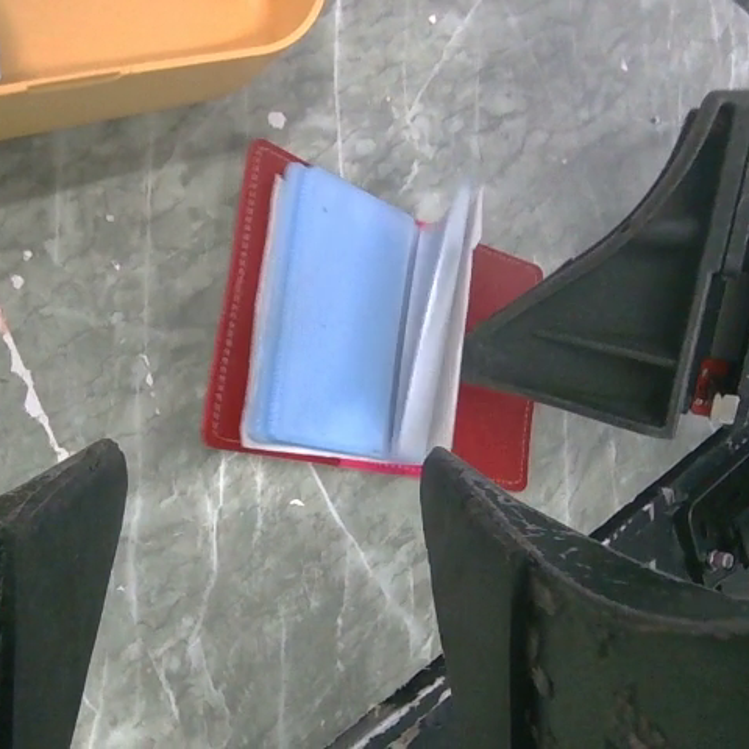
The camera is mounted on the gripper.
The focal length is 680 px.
Along the gripper's pointing direction, would the orange tray @ (188,66) lie beyond a 0.2 metres advance? (yes/no) No.
In which direction and by how much should the end effector translate sideways to align with the orange tray @ (188,66)? Best guess: 0.026 metres to the left.
